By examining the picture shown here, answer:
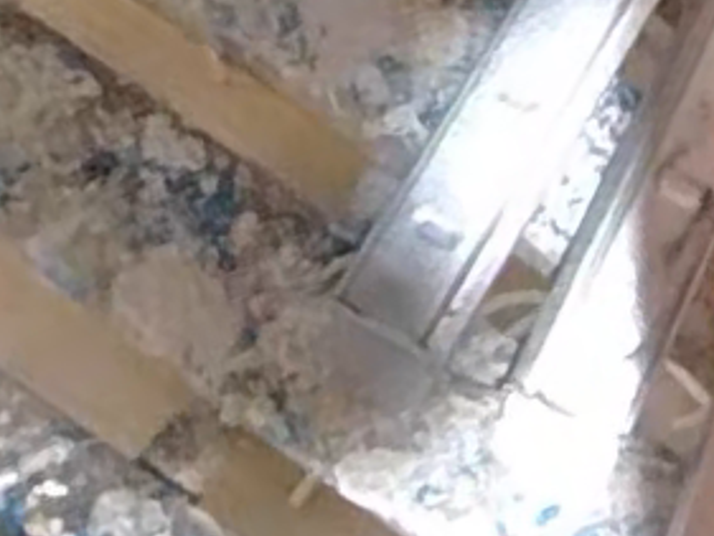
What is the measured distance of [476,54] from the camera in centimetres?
46.3

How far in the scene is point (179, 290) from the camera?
1.496 ft

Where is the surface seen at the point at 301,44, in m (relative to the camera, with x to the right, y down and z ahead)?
(-0.018, -0.072, 0.468)

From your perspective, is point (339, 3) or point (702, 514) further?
point (339, 3)

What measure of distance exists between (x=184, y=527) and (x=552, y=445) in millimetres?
112

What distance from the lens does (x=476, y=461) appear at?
1.437 feet

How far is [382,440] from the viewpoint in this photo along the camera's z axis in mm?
442

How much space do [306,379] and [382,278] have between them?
43 mm

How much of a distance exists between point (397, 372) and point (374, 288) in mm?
31

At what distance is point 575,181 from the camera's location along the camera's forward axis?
45.4cm

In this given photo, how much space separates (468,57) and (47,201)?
13.9 centimetres

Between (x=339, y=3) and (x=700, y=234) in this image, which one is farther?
(x=339, y=3)

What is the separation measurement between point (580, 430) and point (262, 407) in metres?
0.097

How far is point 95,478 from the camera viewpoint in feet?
1.463

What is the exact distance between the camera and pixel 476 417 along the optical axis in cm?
44.0

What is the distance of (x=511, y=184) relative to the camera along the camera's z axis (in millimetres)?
436

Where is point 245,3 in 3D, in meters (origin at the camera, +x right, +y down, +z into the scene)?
(-0.036, -0.086, 0.472)

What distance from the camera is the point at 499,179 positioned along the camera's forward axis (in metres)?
0.435

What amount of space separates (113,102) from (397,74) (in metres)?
0.090

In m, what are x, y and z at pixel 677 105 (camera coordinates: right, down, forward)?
(0.099, -0.050, 0.434)
